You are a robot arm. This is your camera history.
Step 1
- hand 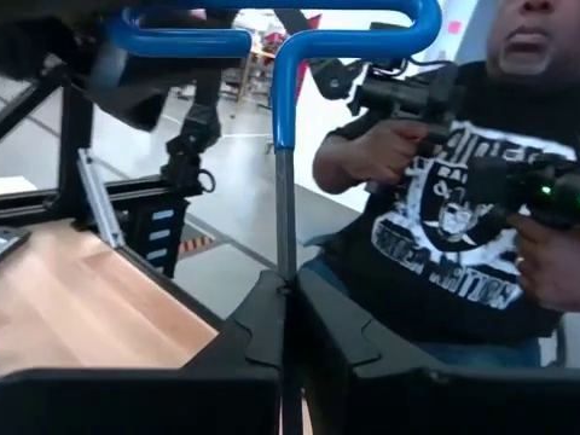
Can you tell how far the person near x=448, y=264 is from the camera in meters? 0.644
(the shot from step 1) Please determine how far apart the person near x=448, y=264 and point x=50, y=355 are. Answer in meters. 0.564
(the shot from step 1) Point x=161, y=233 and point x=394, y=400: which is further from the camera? point x=161, y=233
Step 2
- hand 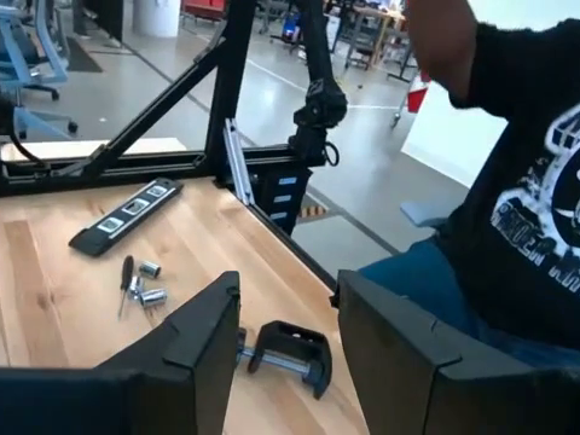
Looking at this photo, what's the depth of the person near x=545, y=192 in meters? 0.617
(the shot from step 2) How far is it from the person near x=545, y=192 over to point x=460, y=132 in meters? 2.858
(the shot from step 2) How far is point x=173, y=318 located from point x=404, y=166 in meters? 3.528
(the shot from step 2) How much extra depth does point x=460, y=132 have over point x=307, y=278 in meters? 2.696
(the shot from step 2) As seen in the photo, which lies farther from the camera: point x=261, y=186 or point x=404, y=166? point x=404, y=166
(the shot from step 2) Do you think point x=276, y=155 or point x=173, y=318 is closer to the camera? point x=173, y=318
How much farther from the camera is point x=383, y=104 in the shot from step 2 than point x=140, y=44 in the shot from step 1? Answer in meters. 5.021
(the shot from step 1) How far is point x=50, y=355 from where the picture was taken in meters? 0.345
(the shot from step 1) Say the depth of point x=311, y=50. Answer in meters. 0.115
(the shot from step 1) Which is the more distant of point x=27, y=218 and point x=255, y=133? point x=255, y=133
